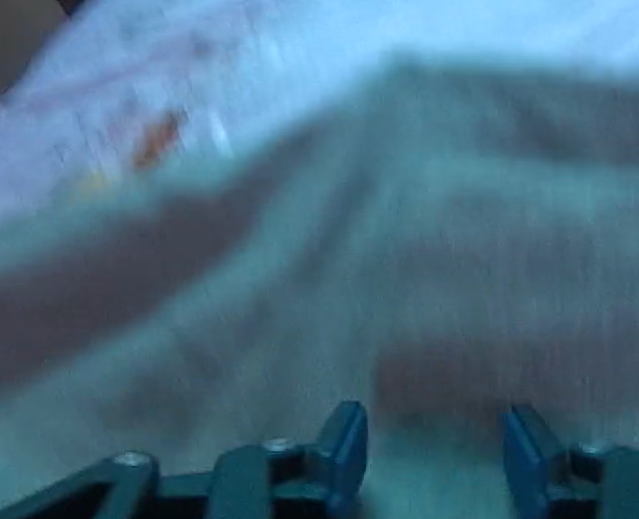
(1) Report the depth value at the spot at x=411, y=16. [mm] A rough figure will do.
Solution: Around 375 millimetres.
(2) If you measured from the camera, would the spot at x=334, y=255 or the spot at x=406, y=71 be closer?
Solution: The spot at x=334, y=255.
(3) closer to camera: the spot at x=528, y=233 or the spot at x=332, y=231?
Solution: The spot at x=528, y=233.
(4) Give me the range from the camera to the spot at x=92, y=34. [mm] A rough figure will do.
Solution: Around 748 millimetres.
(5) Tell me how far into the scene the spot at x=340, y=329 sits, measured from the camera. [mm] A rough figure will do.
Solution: Around 224 millimetres.
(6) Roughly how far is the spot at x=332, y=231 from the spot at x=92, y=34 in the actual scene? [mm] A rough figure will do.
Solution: Around 625 millimetres.
